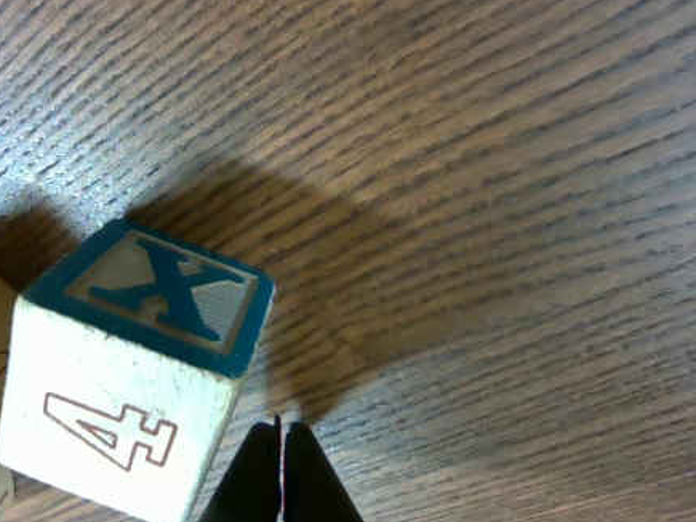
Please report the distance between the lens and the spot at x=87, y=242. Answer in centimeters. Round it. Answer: 7
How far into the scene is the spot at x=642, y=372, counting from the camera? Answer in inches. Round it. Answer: 4
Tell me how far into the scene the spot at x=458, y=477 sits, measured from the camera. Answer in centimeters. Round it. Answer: 11
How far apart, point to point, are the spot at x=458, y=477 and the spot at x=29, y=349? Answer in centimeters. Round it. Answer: 8
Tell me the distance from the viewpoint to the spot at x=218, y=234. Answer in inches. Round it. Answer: 3
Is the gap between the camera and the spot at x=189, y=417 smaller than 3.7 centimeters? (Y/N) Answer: N
